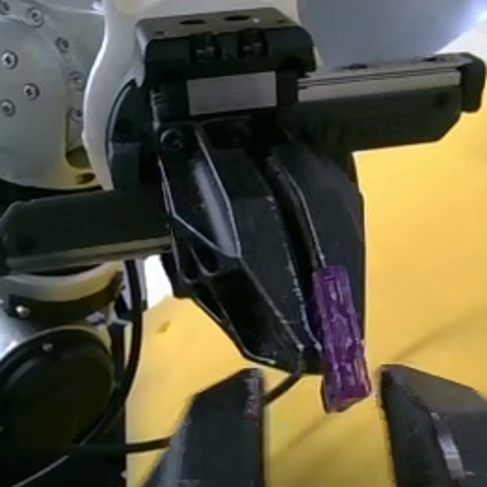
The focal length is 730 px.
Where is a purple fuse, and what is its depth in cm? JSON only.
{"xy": [341, 339], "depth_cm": 9.9}
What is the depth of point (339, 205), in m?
0.13
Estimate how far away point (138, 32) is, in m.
0.16
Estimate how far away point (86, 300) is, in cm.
32.8
